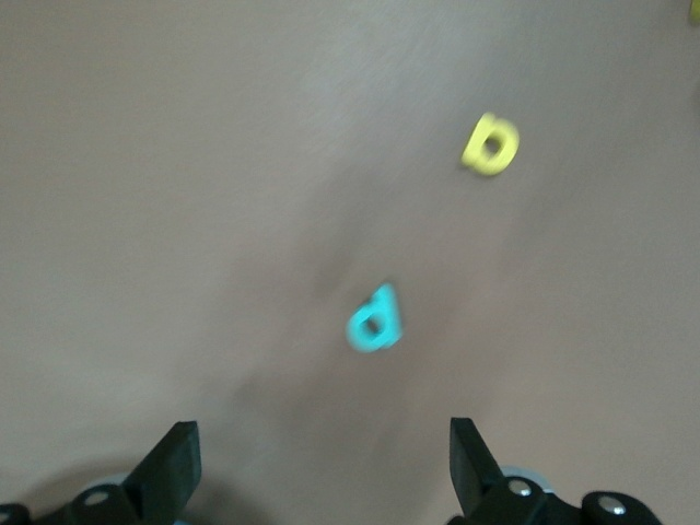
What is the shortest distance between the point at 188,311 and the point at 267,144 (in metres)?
0.10

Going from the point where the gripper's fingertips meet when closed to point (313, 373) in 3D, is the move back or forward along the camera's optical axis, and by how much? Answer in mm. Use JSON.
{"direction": "forward", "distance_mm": 71}

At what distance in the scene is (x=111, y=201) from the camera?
0.22 meters

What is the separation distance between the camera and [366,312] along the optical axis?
22.6 centimetres

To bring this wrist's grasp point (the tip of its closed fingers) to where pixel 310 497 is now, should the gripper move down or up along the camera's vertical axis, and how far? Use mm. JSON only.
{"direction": "down", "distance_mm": 72}

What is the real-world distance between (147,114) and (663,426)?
1.103 ft

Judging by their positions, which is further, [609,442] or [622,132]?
[609,442]

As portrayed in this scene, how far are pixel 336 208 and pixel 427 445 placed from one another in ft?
0.48

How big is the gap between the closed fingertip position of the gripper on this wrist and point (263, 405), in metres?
0.08

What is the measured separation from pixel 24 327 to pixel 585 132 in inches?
12.51

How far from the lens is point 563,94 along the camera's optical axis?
0.723 ft

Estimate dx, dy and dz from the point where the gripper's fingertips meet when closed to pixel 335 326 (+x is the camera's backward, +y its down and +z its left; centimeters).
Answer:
(-6.8, -3.0, 0.0)

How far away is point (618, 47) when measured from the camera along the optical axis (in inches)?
8.60

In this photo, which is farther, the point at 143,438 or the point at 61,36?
the point at 143,438

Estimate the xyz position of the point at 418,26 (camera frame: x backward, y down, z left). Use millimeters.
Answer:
(-213, -122, -33)

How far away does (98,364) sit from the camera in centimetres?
23.0

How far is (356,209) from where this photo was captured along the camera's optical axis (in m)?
0.22

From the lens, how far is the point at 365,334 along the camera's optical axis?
22.8 cm

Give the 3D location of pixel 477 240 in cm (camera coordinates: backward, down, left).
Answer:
(-22.9, -1.5, -6.7)

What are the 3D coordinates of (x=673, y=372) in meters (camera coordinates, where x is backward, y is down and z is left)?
(-0.243, 0.061, -0.185)

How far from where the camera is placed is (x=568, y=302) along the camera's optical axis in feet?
0.77

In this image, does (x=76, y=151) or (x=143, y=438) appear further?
(x=143, y=438)

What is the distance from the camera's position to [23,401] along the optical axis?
0.23 meters

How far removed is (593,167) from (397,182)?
0.11 meters

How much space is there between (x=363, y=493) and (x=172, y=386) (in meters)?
0.13
